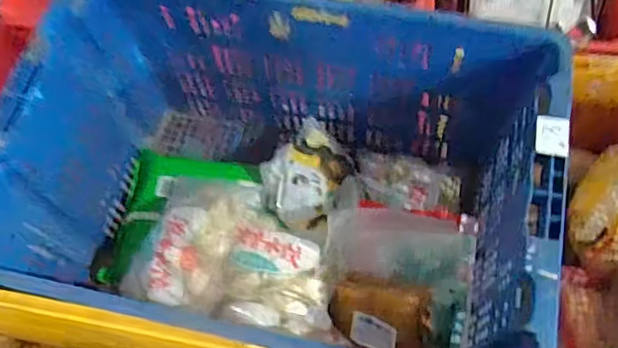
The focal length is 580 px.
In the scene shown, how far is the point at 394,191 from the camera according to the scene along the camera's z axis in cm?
79.5

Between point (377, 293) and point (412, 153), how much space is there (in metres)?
0.26

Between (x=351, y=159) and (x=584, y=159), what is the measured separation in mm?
459

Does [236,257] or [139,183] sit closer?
[236,257]

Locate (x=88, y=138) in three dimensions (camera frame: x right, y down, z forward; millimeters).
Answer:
(-293, -47, 764)

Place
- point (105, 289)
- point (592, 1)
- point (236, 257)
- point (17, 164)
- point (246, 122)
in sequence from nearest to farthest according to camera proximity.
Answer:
point (17, 164)
point (236, 257)
point (105, 289)
point (246, 122)
point (592, 1)

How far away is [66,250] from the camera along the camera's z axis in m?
0.75

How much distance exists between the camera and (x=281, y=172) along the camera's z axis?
2.528 ft

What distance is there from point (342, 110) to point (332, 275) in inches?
10.22

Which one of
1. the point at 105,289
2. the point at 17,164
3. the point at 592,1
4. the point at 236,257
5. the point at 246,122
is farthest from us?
the point at 592,1

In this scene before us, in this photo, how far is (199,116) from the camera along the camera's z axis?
0.92 metres

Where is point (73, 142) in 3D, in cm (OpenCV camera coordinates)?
(-29.9, -4.0, 73.1)

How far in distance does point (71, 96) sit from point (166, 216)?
18.7cm

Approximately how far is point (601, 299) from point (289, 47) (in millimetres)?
629

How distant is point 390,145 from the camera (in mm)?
864

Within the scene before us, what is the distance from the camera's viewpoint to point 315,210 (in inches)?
30.13

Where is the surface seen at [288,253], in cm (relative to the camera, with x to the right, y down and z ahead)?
(-2.5, 9.8, 71.4)

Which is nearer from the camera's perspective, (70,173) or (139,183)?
(70,173)

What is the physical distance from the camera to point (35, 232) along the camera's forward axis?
2.238 ft

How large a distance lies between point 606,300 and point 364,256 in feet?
1.57

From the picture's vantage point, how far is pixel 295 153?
2.587 ft

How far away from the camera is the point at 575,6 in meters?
1.10

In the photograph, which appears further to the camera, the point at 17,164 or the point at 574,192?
the point at 574,192
